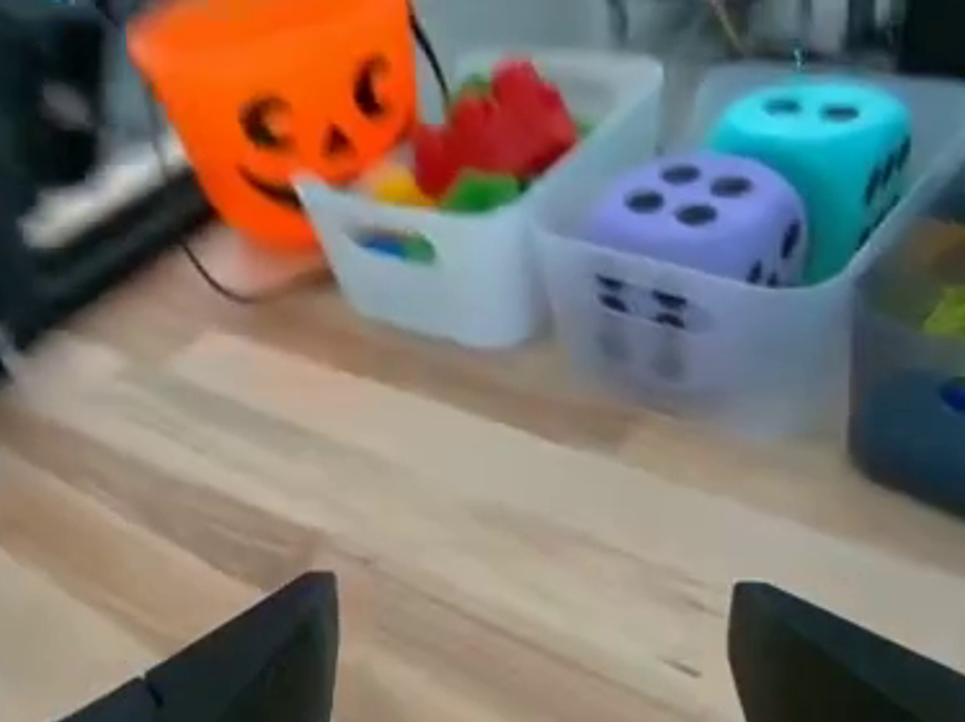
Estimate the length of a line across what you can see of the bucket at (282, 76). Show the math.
Actual span ≈ 14.1 cm
Edges: (174, 123), (408, 123)
Span in pixels = 408 − 174 = 234 px
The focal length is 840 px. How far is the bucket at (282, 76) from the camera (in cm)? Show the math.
Depth = focal length × actual span / span in pixels = 840 × 14.1 / 234 = 50.6 cm
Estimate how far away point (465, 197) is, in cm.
43.1
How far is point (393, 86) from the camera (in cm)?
50.4
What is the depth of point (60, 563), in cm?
38.4
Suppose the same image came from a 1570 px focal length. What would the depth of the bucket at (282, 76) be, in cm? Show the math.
Depth = focal length × actual span / span in pixels = 1570 × 14.1 / 234 = 94.6 cm
